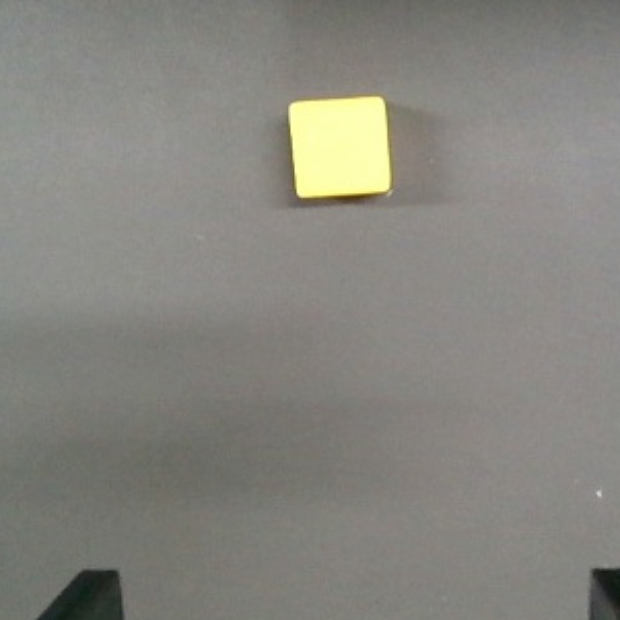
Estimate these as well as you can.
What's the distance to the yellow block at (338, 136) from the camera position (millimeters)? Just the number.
417
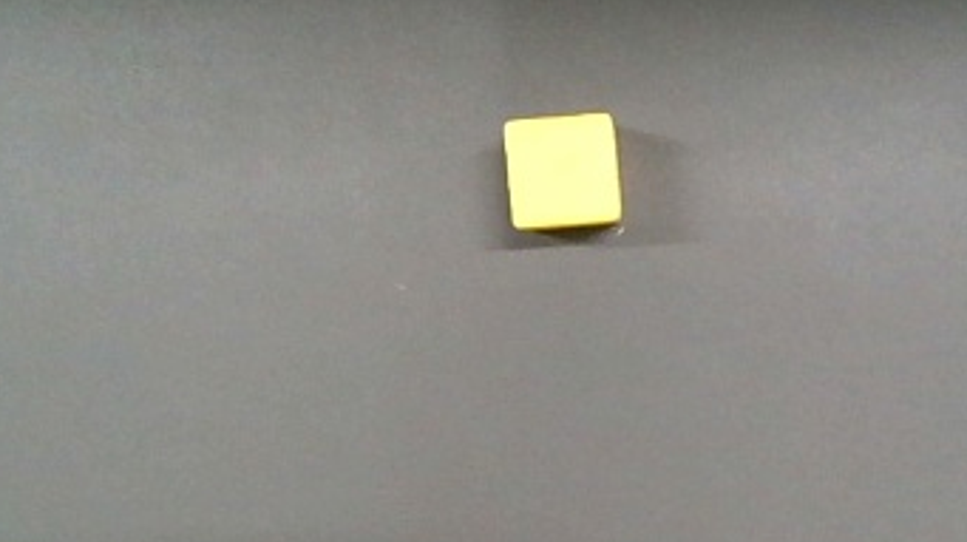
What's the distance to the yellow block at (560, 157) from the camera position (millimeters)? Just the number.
506
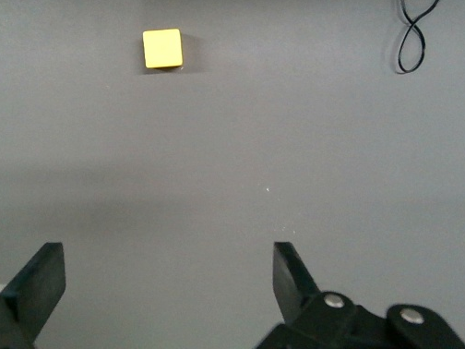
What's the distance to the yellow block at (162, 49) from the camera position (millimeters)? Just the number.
490
